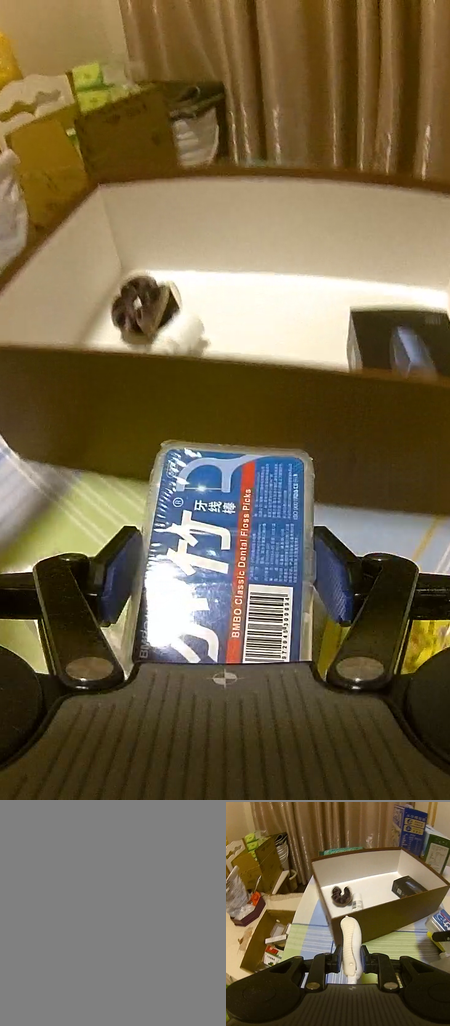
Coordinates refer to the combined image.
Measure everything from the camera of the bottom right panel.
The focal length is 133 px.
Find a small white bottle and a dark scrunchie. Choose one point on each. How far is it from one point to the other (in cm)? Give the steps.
Small white bottle: at (357, 901), depth ~ 35.6 cm
Dark scrunchie: at (342, 896), depth ~ 36.1 cm
Offset across the image ~ 4.5 cm
Depth offset = 36.1 - 35.6 = 0.5 cm
Straight-line distance = sqrt(offset across the image**2 + depth offset**2) = sqrt(4.5**2 + 0.5**2) = 4.5 cm
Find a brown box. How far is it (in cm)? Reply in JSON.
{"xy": [389, 923], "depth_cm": 28.4}
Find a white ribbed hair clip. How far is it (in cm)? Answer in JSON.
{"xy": [351, 941], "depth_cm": 14.0}
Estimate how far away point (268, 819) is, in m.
1.01
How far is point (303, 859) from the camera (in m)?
1.41
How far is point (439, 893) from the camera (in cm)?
28.5
